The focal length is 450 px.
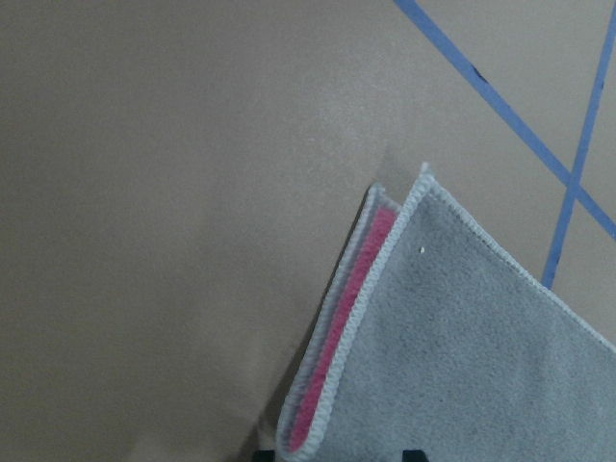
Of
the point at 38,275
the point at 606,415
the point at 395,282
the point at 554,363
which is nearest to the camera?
the point at 38,275

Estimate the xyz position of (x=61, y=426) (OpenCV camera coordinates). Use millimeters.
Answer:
(-72, 56, 129)

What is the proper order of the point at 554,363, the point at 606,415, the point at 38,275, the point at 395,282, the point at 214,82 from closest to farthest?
the point at 38,275 < the point at 214,82 < the point at 395,282 < the point at 554,363 < the point at 606,415

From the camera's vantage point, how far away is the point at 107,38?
14.3 centimetres

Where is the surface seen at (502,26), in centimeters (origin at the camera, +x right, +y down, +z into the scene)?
(10.8, -11.5, 24.7)

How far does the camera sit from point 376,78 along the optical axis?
19.8cm

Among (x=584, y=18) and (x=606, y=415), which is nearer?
(x=606, y=415)

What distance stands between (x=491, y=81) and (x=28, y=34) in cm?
21.1

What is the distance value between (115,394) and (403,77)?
6.84 inches

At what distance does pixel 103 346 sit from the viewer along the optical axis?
0.137 m

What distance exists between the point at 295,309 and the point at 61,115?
0.102 m

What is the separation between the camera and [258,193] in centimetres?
16.6

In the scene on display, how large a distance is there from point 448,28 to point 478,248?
0.366ft

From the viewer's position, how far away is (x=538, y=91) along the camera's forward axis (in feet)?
0.851

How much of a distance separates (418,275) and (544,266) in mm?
100

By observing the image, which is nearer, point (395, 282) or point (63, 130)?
point (63, 130)

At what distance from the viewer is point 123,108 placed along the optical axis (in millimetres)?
144

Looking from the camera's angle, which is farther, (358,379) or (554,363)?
(554,363)

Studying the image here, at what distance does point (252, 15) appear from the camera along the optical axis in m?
0.170

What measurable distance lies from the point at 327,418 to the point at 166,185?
0.330ft

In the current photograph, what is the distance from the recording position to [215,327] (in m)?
0.154

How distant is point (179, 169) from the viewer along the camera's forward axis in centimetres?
15.2

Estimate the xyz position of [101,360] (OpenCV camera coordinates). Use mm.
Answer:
(-63, 39, 136)
